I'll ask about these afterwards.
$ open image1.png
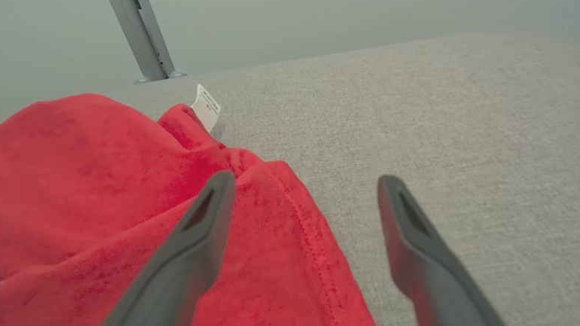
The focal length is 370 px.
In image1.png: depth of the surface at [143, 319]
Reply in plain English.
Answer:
Looks like 65 mm.
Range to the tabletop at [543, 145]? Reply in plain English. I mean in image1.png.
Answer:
Depth: 226 mm.
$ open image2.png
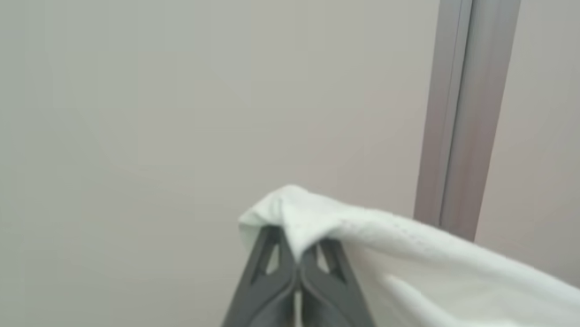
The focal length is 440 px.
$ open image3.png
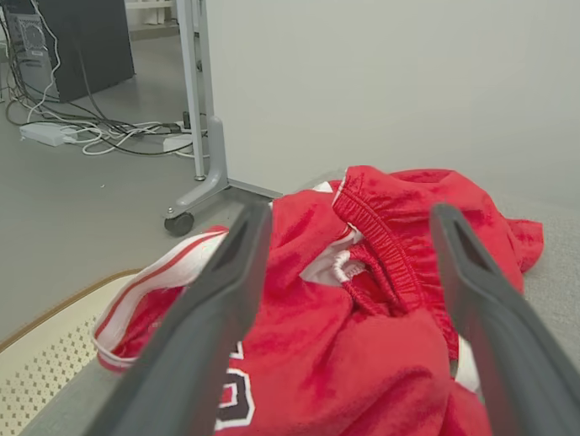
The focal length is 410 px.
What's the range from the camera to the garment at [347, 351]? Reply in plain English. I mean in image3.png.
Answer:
The depth is 193 mm.
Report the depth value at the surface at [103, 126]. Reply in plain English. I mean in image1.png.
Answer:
Estimated at 213 mm.
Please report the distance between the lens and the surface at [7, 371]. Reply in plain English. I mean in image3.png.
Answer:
The surface at [7, 371] sits about 627 mm away.
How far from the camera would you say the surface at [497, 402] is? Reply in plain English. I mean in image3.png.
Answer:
63 mm.
